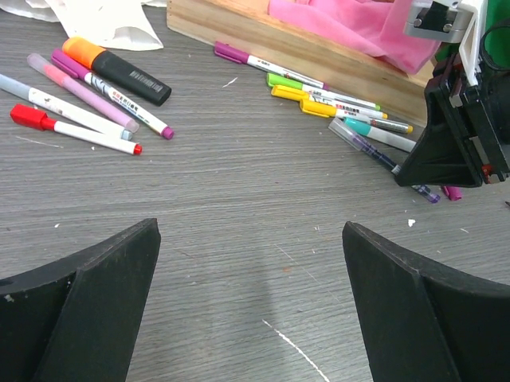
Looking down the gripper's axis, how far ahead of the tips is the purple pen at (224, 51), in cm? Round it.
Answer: About 27 centimeters along the axis.
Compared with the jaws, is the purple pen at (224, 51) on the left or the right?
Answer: My answer: left.
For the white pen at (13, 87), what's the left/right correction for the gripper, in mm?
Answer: 207 millimeters to the left or so.
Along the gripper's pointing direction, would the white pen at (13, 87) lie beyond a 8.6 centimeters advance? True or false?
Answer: True
